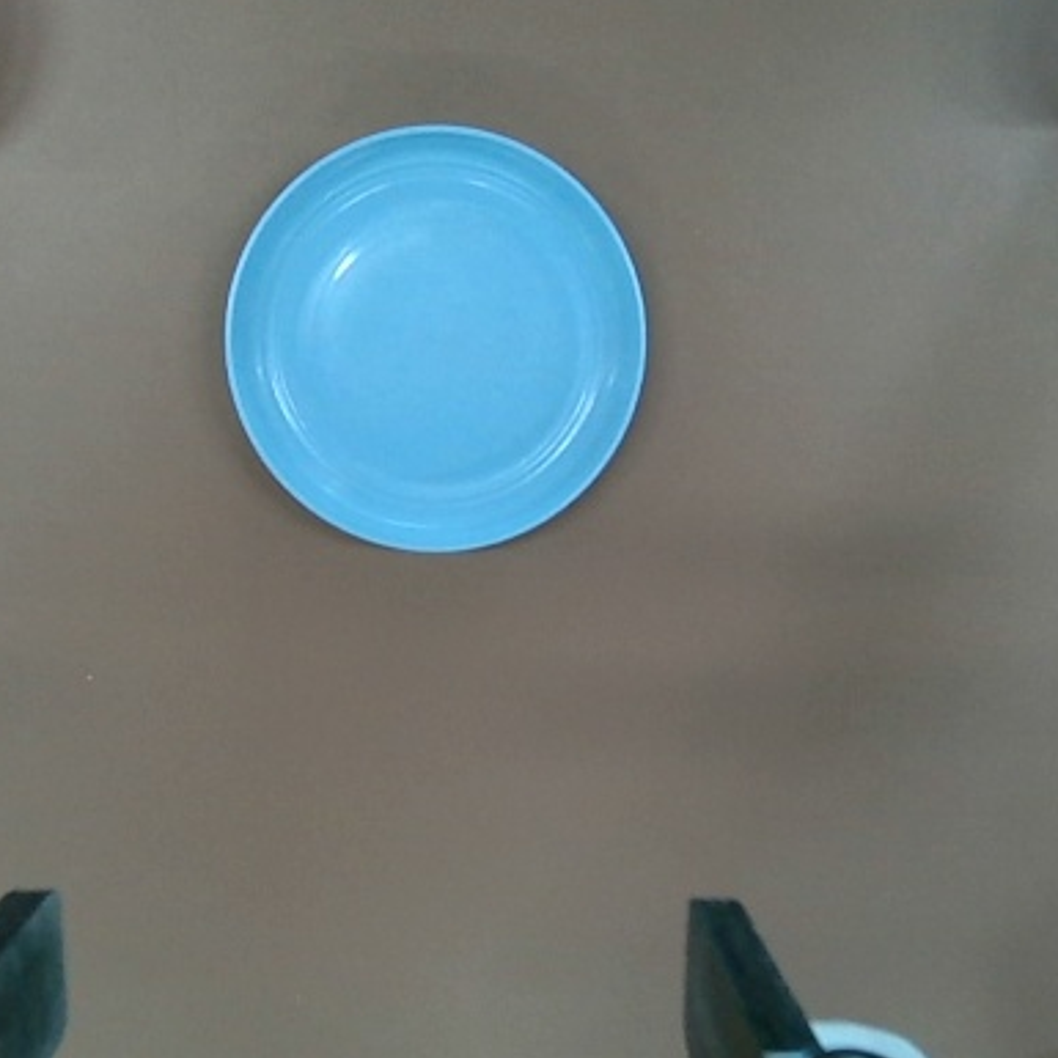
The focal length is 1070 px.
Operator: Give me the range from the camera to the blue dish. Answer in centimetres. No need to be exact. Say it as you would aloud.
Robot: fifty-two centimetres
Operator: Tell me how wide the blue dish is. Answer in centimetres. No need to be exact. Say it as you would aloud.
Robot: twenty centimetres
